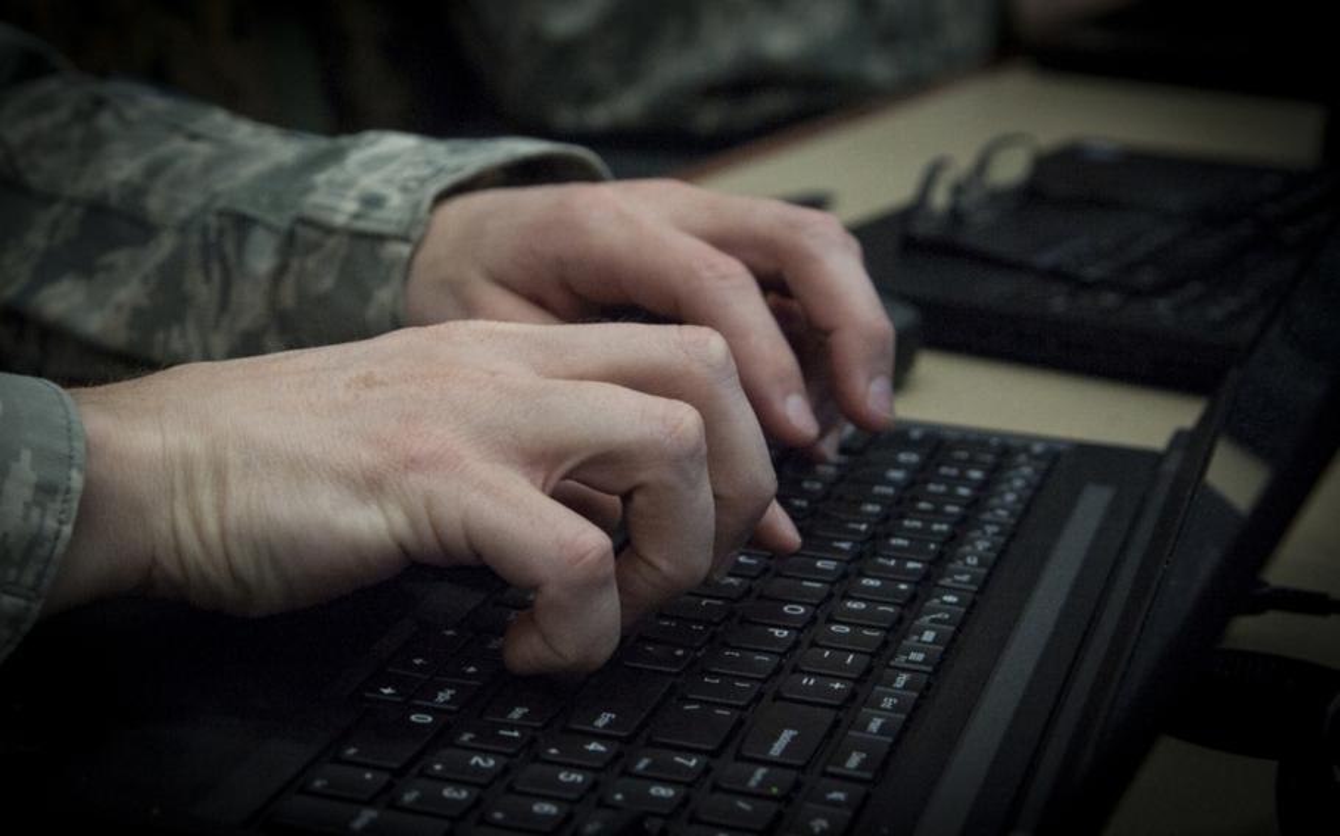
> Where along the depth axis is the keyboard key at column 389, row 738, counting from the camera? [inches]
The keyboard key at column 389, row 738 appears at a camera distance of 19.4 in.
